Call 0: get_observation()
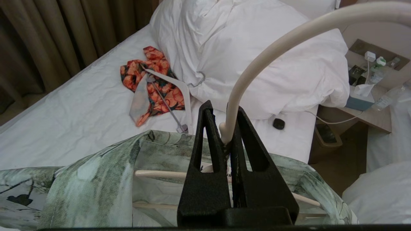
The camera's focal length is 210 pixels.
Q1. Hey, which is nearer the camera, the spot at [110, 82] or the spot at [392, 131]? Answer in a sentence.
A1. It's the spot at [110, 82].

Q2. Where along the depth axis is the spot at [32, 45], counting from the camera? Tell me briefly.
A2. About 1356 millimetres.

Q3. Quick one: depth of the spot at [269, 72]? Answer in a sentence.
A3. The depth is 903 millimetres.

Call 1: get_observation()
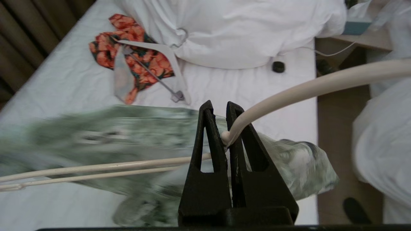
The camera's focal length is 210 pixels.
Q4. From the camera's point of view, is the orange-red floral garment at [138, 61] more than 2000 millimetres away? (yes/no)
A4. No.

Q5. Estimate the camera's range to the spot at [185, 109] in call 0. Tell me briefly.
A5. 967 millimetres or so.

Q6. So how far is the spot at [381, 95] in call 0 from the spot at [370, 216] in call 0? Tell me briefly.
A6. Roughly 865 millimetres in a straight line.

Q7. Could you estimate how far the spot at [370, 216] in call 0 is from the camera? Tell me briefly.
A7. 909 millimetres, roughly.

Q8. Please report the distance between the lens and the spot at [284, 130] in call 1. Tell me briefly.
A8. About 789 millimetres.

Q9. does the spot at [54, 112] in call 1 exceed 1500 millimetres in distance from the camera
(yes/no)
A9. No.

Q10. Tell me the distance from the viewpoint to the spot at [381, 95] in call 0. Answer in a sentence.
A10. The depth is 1372 millimetres.

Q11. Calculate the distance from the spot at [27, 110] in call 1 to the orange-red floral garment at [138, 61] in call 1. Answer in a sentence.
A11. I get 452 millimetres.

